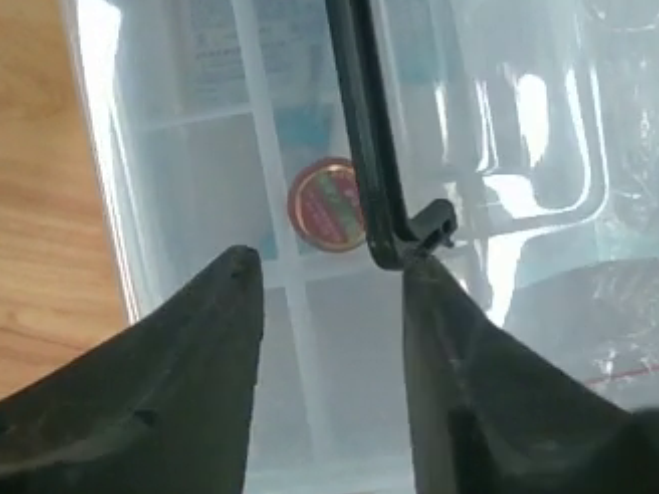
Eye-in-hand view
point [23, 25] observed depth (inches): 13.4
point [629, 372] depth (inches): 9.2
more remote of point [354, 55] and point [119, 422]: point [354, 55]
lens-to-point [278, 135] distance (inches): 9.0
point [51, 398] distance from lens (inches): 3.4
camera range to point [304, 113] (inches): 9.0
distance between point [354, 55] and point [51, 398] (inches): 4.3
